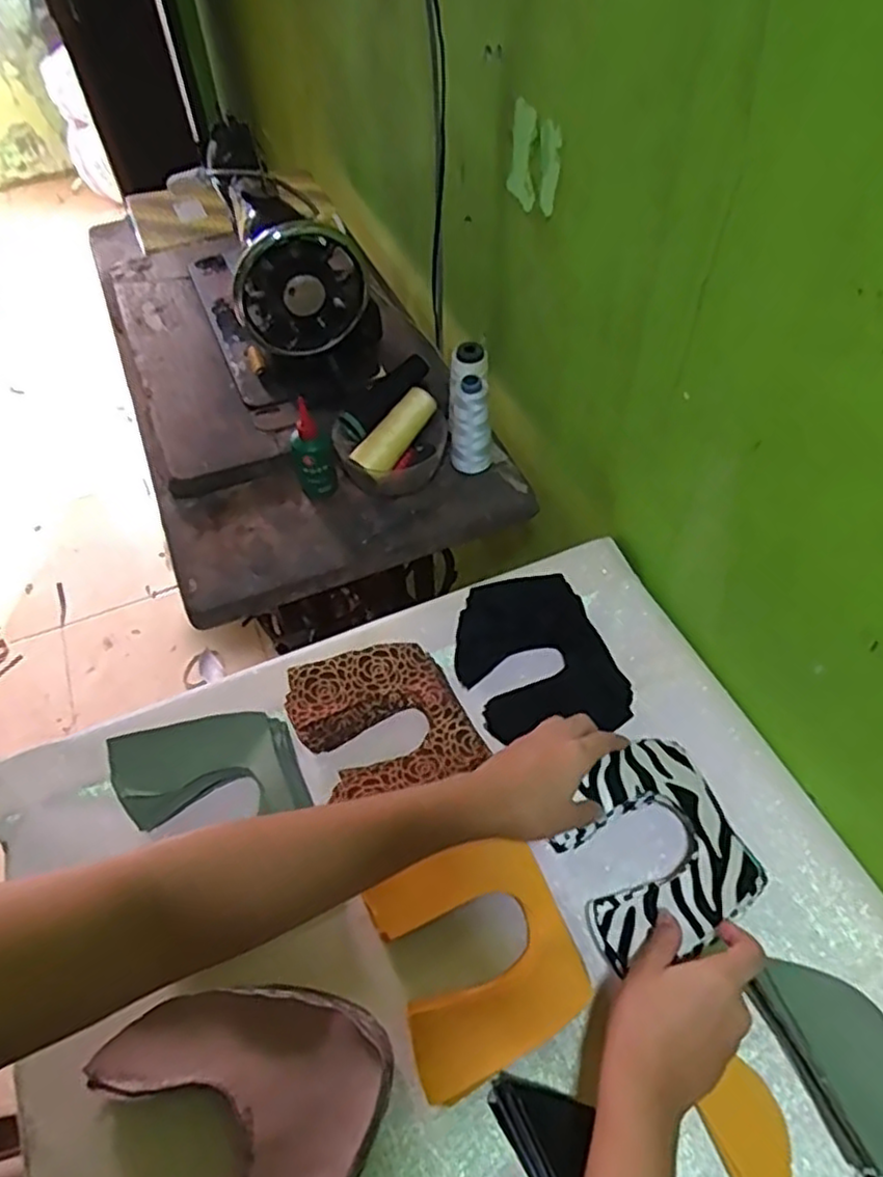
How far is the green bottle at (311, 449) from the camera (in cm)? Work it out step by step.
Endpoints: (298, 398), (328, 497)
Physical size ≈ 11.0 cm
Apparent size = √((328 - 298)² + (497 - 398)²) = 103 px
Focal length ≈ 710 px
Distance from the camera = focal length × physical size / apparent size = 710 × 11.0 / 103 = 75.8 cm
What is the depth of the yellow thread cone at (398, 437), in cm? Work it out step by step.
Endpoints: (433, 396), (364, 470)
Physical size ≈ 10.7 cm
Apparent size = √((433 - 364)² + (470 - 396)²) = 101 px
Distance from the camera = focal length × physical size / apparent size = 710 × 10.7 / 101 = 75.2 cm
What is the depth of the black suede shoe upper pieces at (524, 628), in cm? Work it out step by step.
Endpoints: (457, 680), (628, 680)
Physical size ≈ 15.2 cm
Apparent size = 628 - 457 = 171 px
Distance from the camera = focal length × physical size / apparent size = 710 × 15.2 / 171 = 63.1 cm
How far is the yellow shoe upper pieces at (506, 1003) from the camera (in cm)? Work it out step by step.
Endpoints: (427, 859), (520, 1058)
Physical size ≈ 15.3 cm
Apparent size = √((520 - 427)² + (1058 - 859)²) = 220 px
Distance from the camera = focal length × physical size / apparent size = 710 × 15.3 / 220 = 49.4 cm
